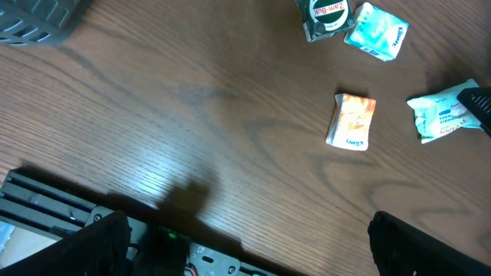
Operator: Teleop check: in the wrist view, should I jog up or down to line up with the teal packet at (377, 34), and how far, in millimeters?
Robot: According to the wrist camera, the teal packet at (377, 34) sits relative to the claw's center line at 51 millimetres up.
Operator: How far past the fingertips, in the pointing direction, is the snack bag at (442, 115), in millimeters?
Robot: The snack bag at (442, 115) lies ahead of the gripper tips, along the gripper axis, by 285 millimetres.
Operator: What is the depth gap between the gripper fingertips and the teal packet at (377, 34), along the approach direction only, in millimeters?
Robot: The remaining forward travel before the fingers are even with the teal packet at (377, 34) is 296 millimetres.
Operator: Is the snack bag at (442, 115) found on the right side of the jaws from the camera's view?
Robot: yes
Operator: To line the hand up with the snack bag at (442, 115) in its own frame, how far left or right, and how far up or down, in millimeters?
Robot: In the end effector's frame, pointing the fingers straight at the snack bag at (442, 115) calls for a shift of 299 millimetres right and 62 millimetres down.
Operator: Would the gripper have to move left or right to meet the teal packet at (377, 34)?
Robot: With respect to the fingers, the teal packet at (377, 34) is located on the right.
